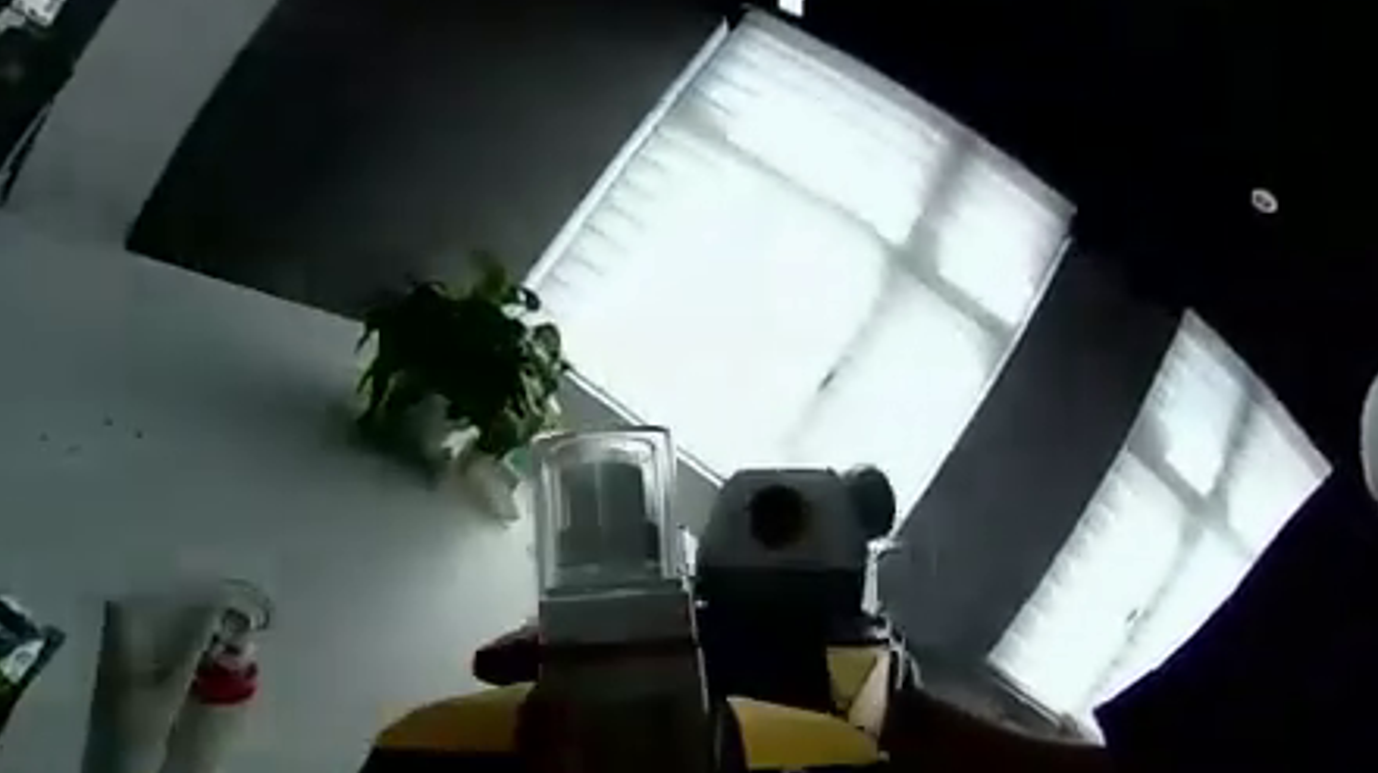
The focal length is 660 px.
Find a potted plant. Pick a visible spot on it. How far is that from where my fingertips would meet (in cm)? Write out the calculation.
Where the fingertips would meet: at (626, 655), depth ≈ 12.4 cm
Potted plant: at (461, 377), depth ≈ 102.3 cm
Ahead = object depth - fingertip depth = 102.3 - 12.4 = 89.9 cm
Right of the fingertips ≈ -27.8 cm
Down from the fingertips ≈ -8.8 cm
Total distance = √(ahead² + right² + down²) = √(89.9² + (-27.8)² + (-8.8)²) = 94.5 cm
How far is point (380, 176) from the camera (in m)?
2.694
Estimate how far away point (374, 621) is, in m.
0.592
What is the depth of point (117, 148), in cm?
198.3
